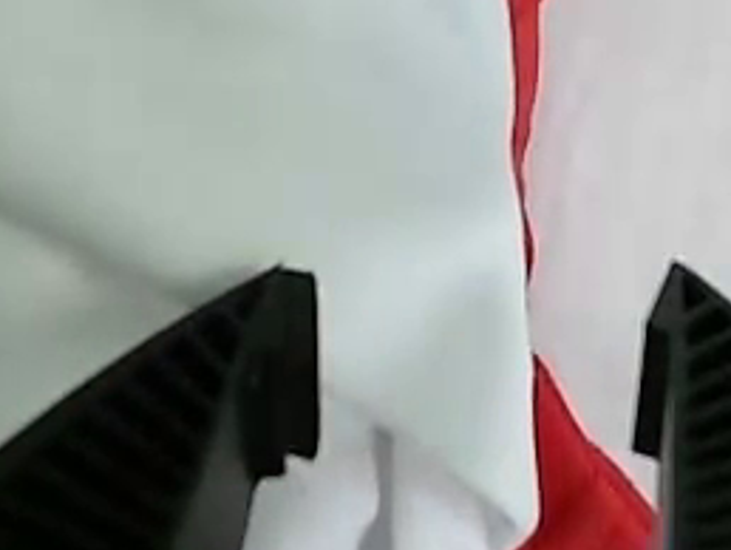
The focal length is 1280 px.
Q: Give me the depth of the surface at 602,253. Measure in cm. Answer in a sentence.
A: In camera coordinates, the surface at 602,253 has a depth of 18.8 cm.
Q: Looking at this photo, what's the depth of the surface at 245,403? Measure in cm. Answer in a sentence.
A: The depth of the surface at 245,403 is 11.6 cm.
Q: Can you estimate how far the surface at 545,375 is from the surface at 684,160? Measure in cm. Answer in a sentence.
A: The surface at 684,160 and the surface at 545,375 are 3.7 cm apart.
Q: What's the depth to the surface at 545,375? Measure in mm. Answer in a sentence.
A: The camera is separated from the surface at 545,375 by 177 mm.
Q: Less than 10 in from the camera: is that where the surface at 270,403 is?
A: yes
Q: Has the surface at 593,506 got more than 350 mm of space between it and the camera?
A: no
